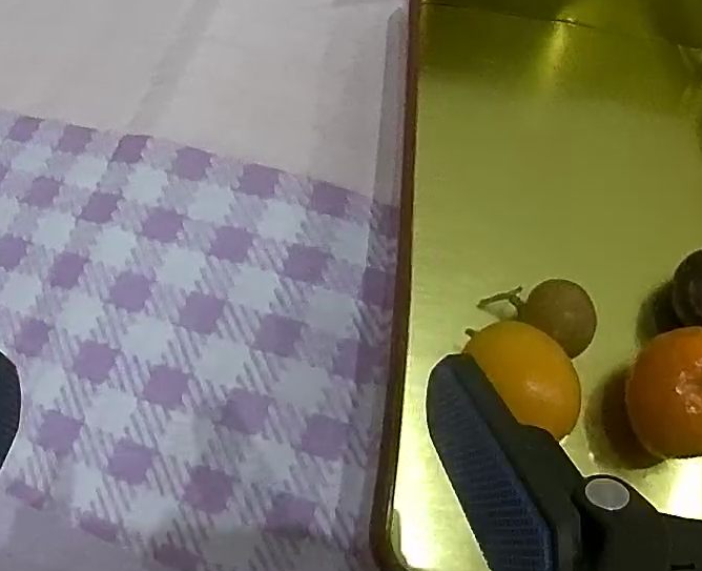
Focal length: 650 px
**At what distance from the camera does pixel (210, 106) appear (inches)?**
It's about 9.3 inches away.

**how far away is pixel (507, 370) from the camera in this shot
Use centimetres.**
I'd say 16.9 centimetres.

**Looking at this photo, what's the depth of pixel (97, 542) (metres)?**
Close to 0.171 metres.

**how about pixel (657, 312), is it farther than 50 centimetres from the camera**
No.

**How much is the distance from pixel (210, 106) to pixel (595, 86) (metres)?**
roughly 0.161 metres

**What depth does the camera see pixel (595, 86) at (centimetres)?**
Around 25.2 centimetres.

